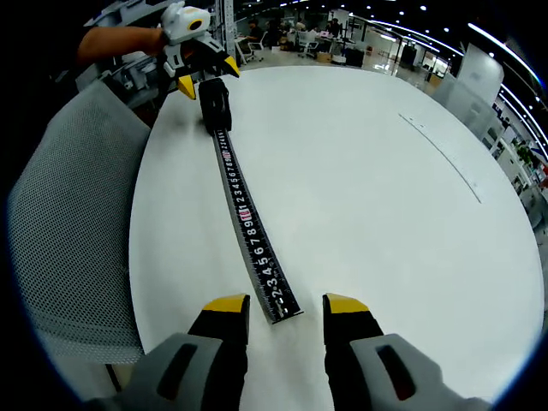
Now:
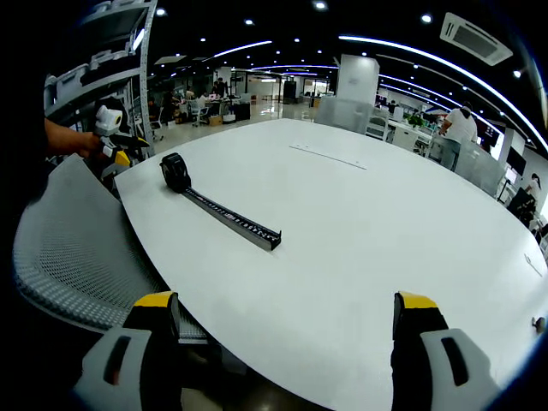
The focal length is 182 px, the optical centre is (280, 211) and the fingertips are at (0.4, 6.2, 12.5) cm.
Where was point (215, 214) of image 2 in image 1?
[225, 181]
